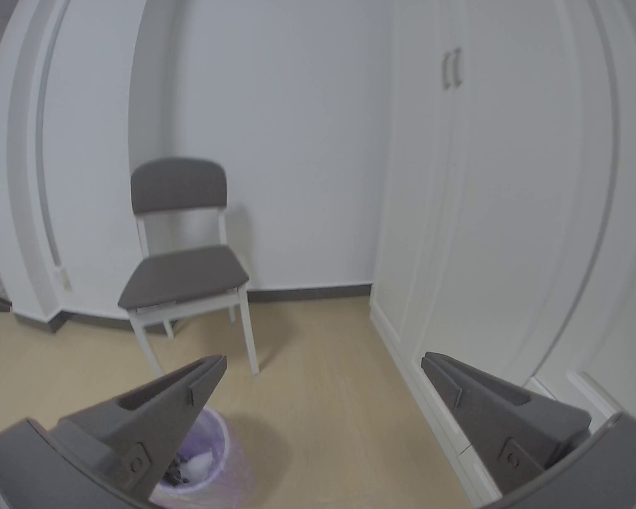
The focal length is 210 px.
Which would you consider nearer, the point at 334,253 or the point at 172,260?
the point at 172,260

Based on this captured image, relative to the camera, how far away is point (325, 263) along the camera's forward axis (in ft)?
3.976

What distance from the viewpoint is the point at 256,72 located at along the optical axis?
2.610ft

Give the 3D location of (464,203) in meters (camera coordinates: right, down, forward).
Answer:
(0.358, -0.123, 0.452)

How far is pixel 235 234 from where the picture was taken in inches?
42.28

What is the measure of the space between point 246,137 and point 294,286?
32.59 inches

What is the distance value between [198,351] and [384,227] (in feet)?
3.271

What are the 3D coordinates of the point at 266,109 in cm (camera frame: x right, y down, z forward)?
(-24.5, -67.5, 87.2)

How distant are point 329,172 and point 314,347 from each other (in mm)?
838

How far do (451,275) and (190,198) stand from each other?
0.940 meters

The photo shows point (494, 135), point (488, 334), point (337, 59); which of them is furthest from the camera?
point (337, 59)

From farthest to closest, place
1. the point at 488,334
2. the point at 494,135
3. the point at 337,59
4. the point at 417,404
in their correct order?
1. the point at 337,59
2. the point at 417,404
3. the point at 488,334
4. the point at 494,135

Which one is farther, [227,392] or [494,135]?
[227,392]

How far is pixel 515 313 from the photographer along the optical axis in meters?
0.317

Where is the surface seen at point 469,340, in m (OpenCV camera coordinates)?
(0.371, 0.212, 0.440)

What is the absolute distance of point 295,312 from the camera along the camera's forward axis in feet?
3.830

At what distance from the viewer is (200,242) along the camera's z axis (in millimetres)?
1051

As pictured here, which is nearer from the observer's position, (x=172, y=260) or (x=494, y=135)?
(x=494, y=135)

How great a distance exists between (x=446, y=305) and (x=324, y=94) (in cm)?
102.3

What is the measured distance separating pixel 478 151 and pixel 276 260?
100.9 centimetres

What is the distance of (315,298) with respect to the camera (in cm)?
128.1

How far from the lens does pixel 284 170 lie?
993 mm

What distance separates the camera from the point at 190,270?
63.3 cm
